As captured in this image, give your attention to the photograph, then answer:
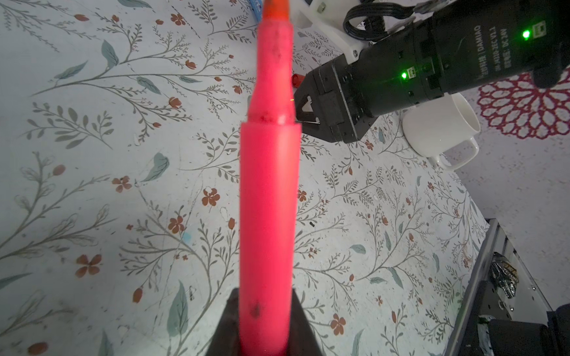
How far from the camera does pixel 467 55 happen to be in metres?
0.150

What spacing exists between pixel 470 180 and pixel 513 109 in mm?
157

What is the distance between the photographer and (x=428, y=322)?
0.302m

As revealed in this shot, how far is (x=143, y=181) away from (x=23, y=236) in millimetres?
73

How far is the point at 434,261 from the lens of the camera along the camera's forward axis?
1.178ft

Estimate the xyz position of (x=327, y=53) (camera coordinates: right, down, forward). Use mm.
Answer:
(76, -212, 407)

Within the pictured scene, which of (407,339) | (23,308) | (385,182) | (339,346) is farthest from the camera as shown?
(385,182)

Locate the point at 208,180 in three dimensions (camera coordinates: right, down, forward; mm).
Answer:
(-72, 2, 198)

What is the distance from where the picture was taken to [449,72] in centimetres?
15.8

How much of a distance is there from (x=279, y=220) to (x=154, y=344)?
150 mm

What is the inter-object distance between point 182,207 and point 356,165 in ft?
0.814

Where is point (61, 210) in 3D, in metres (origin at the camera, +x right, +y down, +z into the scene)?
(-0.149, 0.020, 0.133)

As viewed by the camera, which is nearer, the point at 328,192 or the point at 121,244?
the point at 121,244

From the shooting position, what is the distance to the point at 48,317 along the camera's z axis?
0.116 metres

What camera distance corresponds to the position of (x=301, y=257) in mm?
227

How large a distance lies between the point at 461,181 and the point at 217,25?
24.79 inches

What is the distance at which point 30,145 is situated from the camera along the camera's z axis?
0.440 feet

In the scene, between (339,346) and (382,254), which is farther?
(382,254)

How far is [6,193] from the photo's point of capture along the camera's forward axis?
0.120 meters

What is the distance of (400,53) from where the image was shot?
169 mm

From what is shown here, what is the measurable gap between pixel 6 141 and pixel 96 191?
0.199 feet

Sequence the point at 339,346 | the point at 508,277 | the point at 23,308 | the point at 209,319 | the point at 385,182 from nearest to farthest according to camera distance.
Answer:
the point at 23,308 → the point at 209,319 → the point at 339,346 → the point at 385,182 → the point at 508,277

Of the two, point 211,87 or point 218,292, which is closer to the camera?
point 218,292
